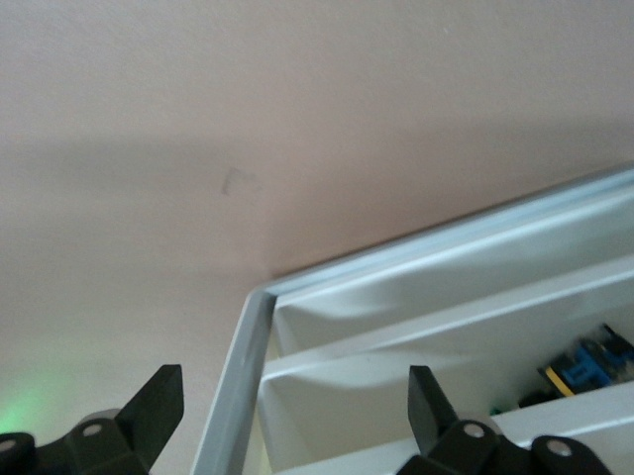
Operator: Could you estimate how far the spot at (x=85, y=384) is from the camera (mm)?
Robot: 338 millimeters
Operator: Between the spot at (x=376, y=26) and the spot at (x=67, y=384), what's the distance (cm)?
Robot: 37.8 centimeters
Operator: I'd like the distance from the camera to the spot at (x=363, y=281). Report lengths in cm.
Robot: 25.3 centimeters
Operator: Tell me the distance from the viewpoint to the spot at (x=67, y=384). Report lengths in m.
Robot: 0.339 meters
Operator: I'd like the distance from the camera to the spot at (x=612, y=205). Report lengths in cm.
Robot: 22.9 centimeters
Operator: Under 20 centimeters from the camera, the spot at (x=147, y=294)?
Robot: No
